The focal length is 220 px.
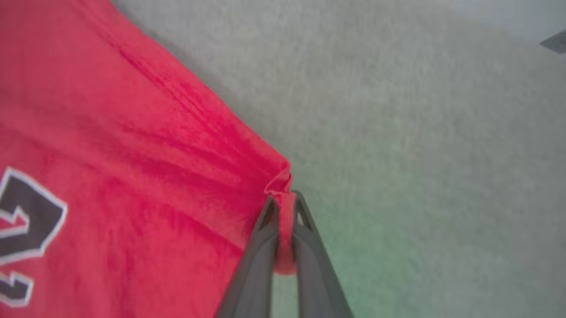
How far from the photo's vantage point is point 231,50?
153 mm

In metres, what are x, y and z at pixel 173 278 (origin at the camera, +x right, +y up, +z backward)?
(-0.058, -0.064, -0.114)

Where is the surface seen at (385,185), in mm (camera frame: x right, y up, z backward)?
(73, -19, -153)

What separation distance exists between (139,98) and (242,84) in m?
0.065

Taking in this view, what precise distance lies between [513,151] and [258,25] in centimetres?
21.5

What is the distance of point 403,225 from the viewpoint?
6.03 inches

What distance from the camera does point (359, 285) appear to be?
0.151 m

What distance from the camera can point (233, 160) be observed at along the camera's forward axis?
5.11 inches

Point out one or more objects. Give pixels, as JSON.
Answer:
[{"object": "hem", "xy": [278, 181]}]

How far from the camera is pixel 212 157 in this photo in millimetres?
130

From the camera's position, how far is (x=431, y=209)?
0.154 meters

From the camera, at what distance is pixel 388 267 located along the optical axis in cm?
15.2

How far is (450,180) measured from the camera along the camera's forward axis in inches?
6.11

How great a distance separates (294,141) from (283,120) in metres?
0.016

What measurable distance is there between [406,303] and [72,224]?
0.729 feet
